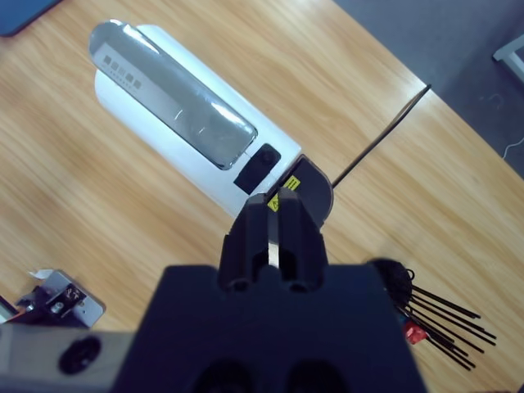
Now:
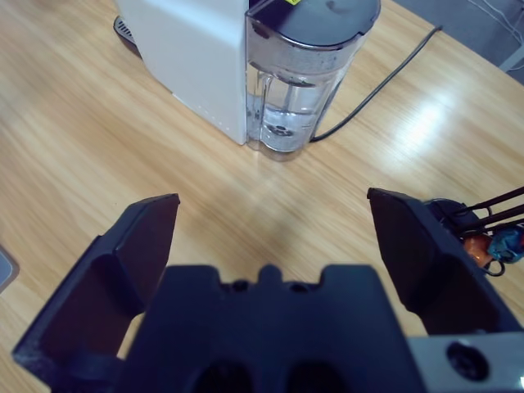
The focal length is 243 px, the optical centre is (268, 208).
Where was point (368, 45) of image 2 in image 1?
[355, 112]
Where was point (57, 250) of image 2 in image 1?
[127, 294]
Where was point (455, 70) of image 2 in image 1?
[429, 135]
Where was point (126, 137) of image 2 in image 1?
[159, 211]
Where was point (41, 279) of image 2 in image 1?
[120, 312]
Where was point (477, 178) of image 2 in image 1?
[417, 239]
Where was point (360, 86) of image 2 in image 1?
[340, 159]
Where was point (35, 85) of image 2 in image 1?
[78, 164]
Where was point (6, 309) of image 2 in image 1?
[102, 330]
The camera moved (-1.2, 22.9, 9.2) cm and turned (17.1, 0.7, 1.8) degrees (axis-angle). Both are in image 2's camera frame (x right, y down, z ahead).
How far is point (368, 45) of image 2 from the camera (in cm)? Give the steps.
In image 1: (355, 112)
Lens distortion: small
Without the rotation = (355, 112) rotated by (-17.1, -0.7, -1.8) degrees = (344, 187)
Parallax in y = 187 - 45 = 142 px
Pixels from centre = 187 - 208 = -21 px
Depth = (focal length × move down - pixels from centre × move ahead) / parallax = (243 × 22.9 - (-21) × 9.2) / 142 = (5564.7 - (-193.2)) / 142 = 5757.9 / 142 = 40.5 cm
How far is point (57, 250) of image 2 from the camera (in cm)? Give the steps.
In image 1: (127, 294)
Lens distortion: small
Without the rotation = (127, 294) rotated by (-17.1, -0.7, -1.8) degrees = (102, 395)
Parallax in y = 395 - 250 = 145 px
Pixels from centre = 395 - 208 = 187 px
Depth = (focal length × move down - pixels from centre × move ahead) / parallax = (243 × 22.9 - 187 × 9.2) / 145 = (5564.7 - 1720.4) / 145 = 3844.3 / 145 = 26.5 cm
